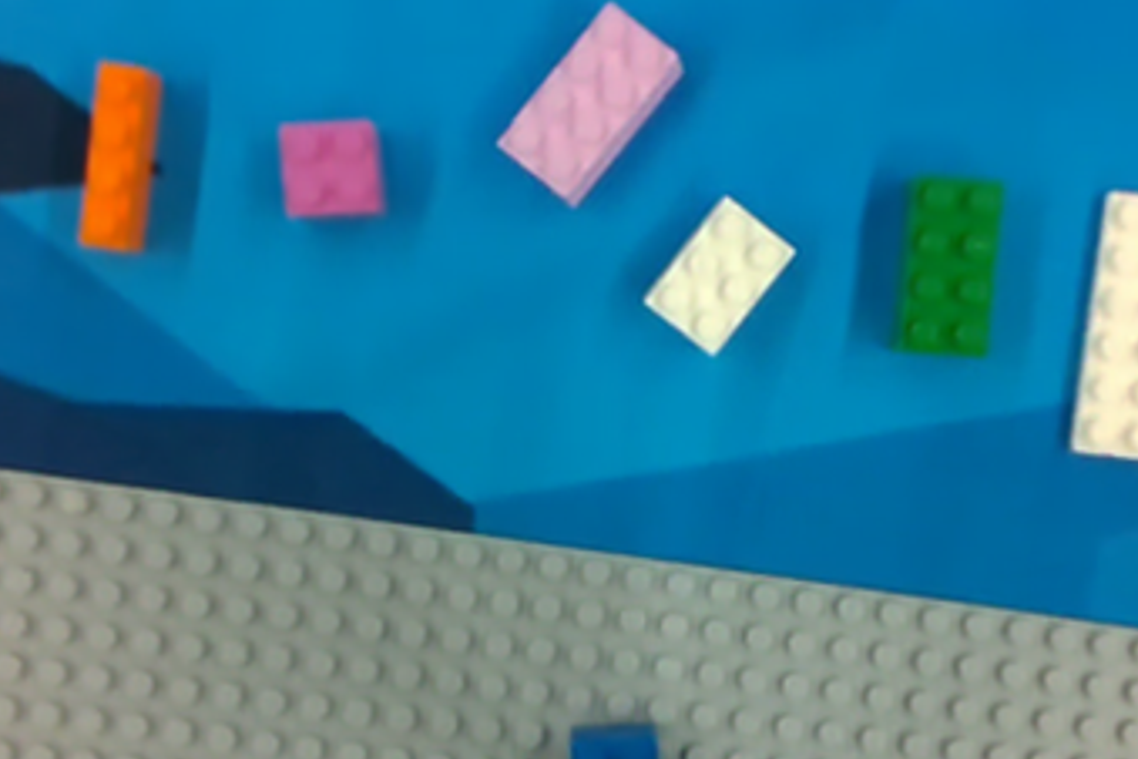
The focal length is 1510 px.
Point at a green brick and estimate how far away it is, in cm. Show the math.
Pixel: (958, 206)
Endpoints: (940, 350), (958, 183)
Size in pixels = sqrt((958 - 940)^2 + (350 - 183)^2) = 168 px
True size: about 3.0 cm
Distance from the camera = focal length * true size / size in pixels = 1510 * 3.0 / 168 = 27.0 cm
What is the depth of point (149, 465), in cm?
28.1
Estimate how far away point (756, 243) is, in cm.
27.2
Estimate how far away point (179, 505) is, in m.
0.282
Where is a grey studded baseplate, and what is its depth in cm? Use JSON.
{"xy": [75, 706], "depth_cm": 28.4}
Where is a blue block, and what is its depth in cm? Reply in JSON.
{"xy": [612, 750], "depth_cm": 27.7}
